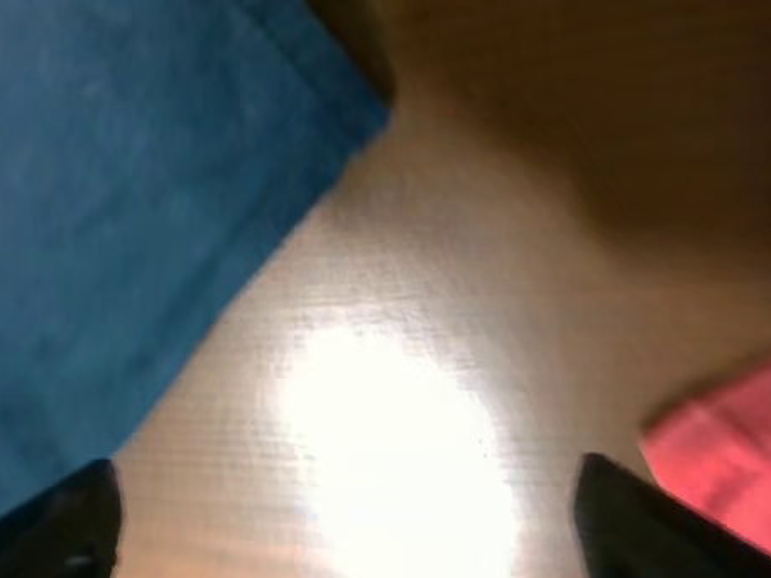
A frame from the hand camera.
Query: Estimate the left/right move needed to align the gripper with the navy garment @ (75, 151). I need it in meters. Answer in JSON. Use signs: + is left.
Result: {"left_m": 0.079}
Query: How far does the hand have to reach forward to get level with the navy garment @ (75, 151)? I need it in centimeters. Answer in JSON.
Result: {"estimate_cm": 9.1}
